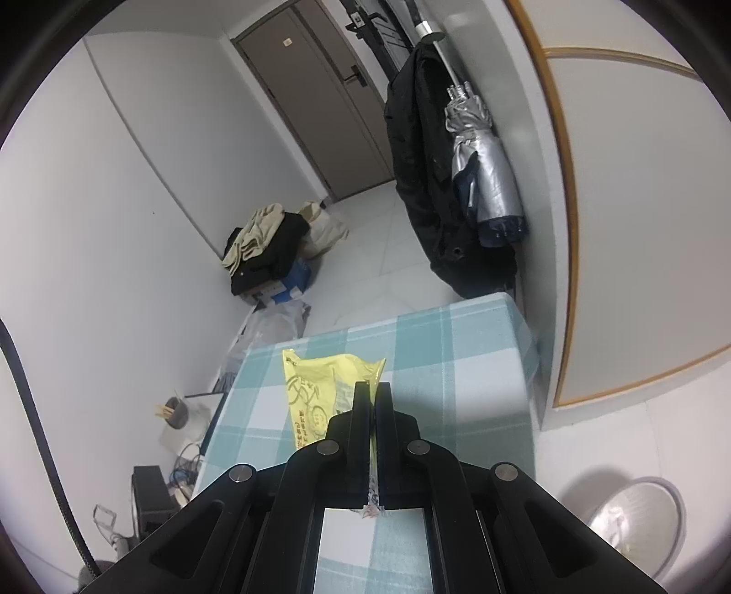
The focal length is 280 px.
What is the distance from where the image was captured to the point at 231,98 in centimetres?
147.0

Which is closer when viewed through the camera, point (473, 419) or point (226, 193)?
point (473, 419)

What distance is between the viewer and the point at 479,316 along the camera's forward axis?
1.021 ft

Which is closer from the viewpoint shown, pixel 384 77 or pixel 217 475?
pixel 217 475

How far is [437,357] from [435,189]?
9.81 inches

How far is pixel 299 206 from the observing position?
2.142 metres

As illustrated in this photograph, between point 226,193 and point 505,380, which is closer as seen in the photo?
point 505,380

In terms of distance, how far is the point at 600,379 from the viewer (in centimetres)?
37.7

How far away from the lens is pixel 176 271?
1.070 metres

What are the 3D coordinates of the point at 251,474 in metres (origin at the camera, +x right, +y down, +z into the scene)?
(-0.034, 0.044, 0.065)

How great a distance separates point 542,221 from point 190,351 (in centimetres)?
132.3

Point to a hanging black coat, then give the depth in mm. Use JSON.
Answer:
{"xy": [434, 183], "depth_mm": 378}

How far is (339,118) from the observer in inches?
76.18

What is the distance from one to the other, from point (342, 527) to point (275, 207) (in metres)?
1.570

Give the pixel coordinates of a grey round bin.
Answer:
(635, 521)

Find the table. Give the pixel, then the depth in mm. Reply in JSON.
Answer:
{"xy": [480, 347], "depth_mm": 284}

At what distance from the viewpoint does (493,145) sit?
0.283m

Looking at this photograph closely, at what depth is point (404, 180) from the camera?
1.291ft

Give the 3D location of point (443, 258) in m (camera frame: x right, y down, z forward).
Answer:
(0.114, -0.094, 0.432)

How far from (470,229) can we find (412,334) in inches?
7.23
